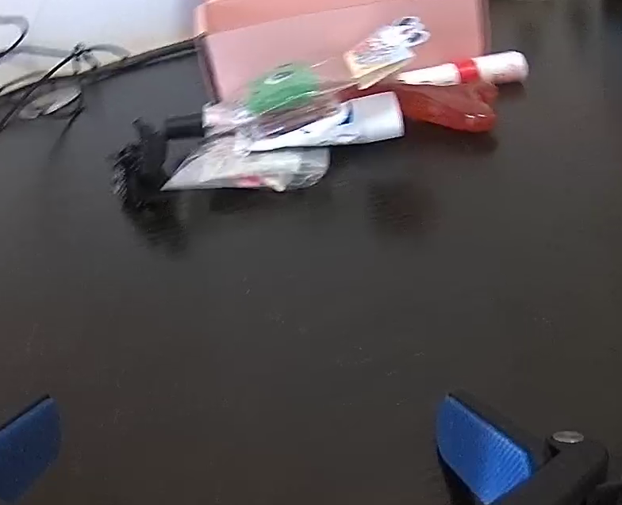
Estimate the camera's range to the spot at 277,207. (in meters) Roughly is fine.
0.27 meters
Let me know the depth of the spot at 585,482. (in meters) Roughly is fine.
0.08 meters
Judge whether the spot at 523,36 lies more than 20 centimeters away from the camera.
yes
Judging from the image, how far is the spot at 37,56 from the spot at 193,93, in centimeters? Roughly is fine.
24 centimeters
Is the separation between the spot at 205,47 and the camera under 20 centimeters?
no
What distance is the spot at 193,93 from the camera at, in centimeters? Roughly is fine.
43 centimeters
